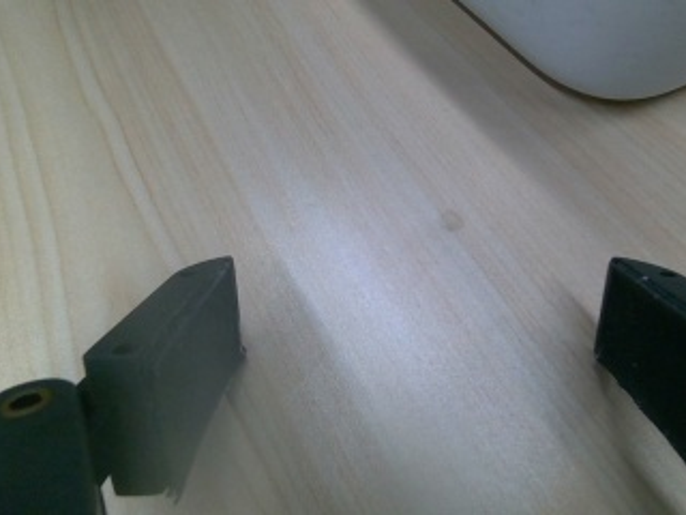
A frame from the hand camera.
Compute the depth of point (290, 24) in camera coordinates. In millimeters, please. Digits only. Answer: 161
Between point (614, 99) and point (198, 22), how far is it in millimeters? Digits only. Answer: 140
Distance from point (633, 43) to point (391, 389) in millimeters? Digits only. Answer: 103
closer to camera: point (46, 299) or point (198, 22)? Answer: point (46, 299)
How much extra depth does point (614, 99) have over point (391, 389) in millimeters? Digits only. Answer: 35
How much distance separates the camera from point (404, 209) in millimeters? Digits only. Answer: 121
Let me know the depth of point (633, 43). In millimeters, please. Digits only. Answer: 111
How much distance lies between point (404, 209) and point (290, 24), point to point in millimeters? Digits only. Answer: 85
